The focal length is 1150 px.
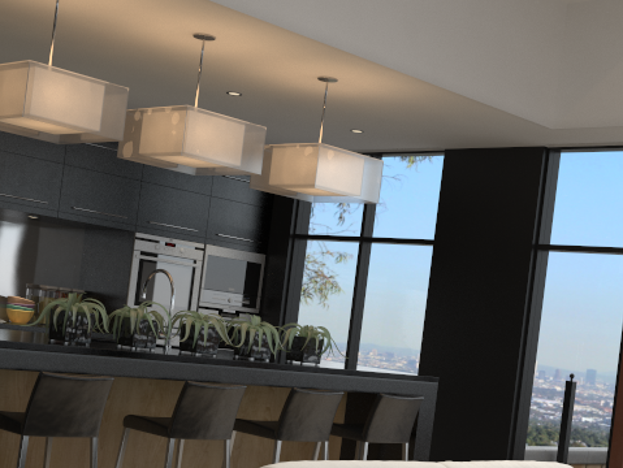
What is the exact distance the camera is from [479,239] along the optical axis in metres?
8.44

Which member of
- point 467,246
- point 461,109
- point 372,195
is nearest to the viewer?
point 372,195

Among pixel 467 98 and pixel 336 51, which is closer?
pixel 336 51

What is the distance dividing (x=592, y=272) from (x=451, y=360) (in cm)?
125

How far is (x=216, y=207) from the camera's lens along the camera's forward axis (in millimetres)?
9574

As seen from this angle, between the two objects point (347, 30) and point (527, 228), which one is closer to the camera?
point (347, 30)

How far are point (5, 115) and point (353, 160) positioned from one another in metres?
2.15

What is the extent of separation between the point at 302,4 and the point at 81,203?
3340 mm

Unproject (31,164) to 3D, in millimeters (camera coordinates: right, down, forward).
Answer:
(-2017, -498, 8323)

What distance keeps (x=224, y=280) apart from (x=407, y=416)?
11.6ft

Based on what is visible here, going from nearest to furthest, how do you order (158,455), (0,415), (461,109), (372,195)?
(0,415), (158,455), (372,195), (461,109)

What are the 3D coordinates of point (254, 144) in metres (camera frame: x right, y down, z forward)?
(-0.30, -0.46, 6.07)

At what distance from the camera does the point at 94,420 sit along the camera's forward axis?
497 centimetres

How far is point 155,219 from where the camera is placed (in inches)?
359

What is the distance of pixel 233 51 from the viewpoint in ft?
21.1

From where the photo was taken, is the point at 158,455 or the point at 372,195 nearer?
the point at 158,455

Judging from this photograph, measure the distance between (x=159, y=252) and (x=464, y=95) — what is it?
3266 mm

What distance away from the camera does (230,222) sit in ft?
31.8

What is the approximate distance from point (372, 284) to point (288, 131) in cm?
141

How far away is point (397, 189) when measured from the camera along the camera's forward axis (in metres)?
9.20

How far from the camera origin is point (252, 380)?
225 inches

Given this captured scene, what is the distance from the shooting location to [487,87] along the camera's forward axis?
702 centimetres

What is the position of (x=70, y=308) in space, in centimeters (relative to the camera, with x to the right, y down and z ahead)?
(-111, 34, 526)
